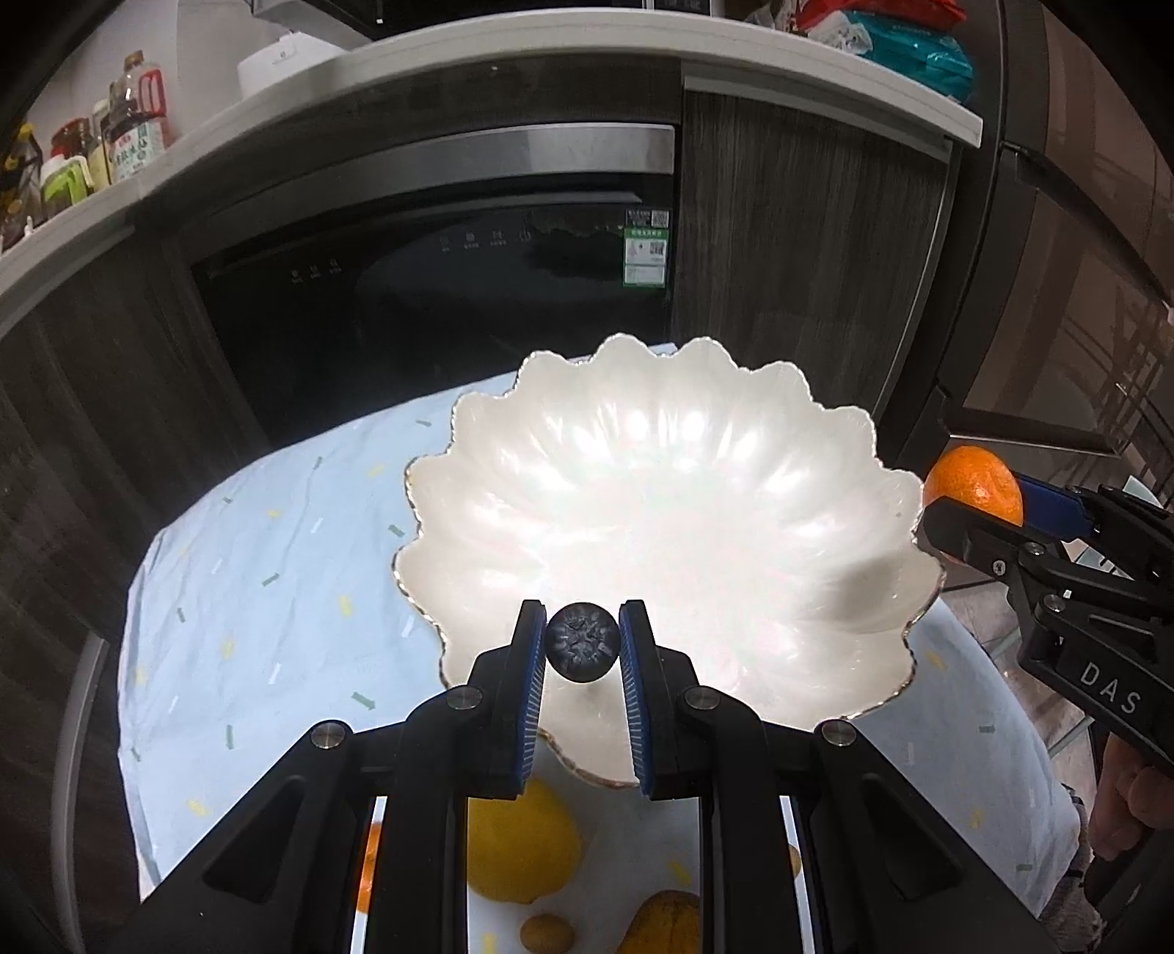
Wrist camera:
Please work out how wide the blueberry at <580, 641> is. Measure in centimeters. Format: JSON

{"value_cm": 2.1}

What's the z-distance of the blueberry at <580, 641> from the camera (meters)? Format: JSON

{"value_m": 0.114}

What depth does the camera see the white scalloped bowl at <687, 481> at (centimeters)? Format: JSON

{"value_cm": 29.8}

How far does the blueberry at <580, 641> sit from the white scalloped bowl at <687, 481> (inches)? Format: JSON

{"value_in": 8.0}

